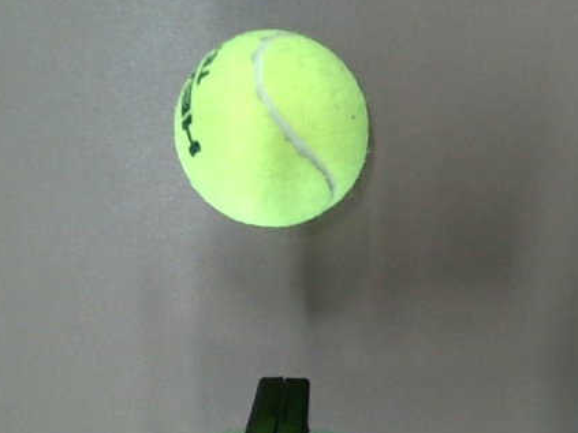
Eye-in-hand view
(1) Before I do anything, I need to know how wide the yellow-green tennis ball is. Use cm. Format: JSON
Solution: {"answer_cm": 6.3}
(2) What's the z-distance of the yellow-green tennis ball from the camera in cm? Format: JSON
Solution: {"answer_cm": 15.5}
